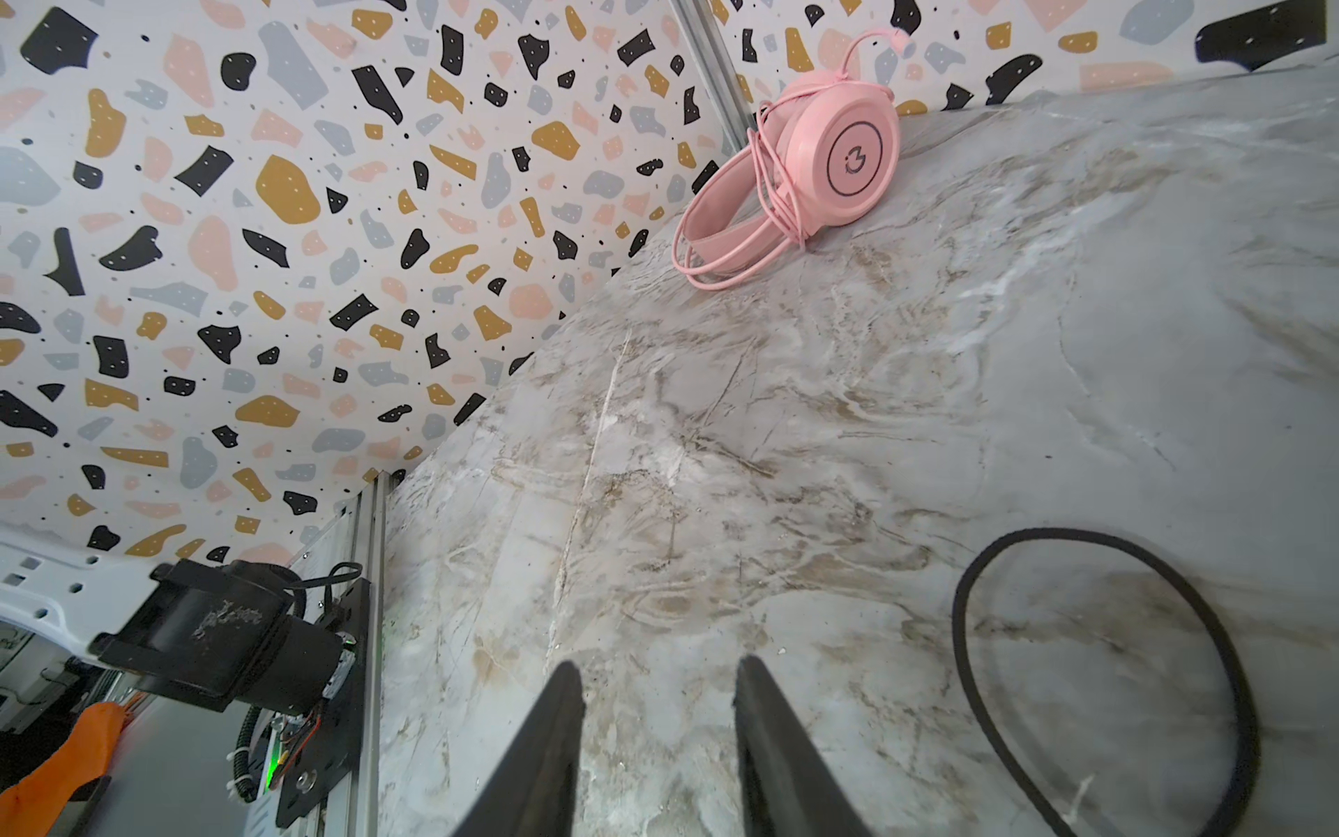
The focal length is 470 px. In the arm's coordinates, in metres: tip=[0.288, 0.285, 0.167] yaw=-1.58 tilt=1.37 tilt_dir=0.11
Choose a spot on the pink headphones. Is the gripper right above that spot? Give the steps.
Pink headphones: pixel (818, 166)
Going straight down, the gripper lands at: (853, 833)
Offset right in the image ≈ 0.113 m (measured parallel to the ground, though from here the point appears left of the landing spot)
Offset up in the image ≈ 0.369 m
Image right, in the arm's axes = (cos(yaw), sin(yaw)) = (cos(-1.58), sin(-1.58)) = (-0.009, -1.000)
Image up, in the arm's axes = (-sin(yaw), cos(yaw)) = (1.000, -0.009)
Move = offset right * image right + offset up * image up = 0.113 * (-0.009, -1.000) + 0.369 * (1.000, -0.009) = (0.368, -0.116) m
New position = tip + move = (0.288, 0.285) + (0.368, -0.116) = (0.656, 0.169) m
Distance to move = sqrt(0.368^2 + (-0.116)^2) = 0.386 m
Lined up (within 0.02 m)? 0.386 >= 0.02, so no
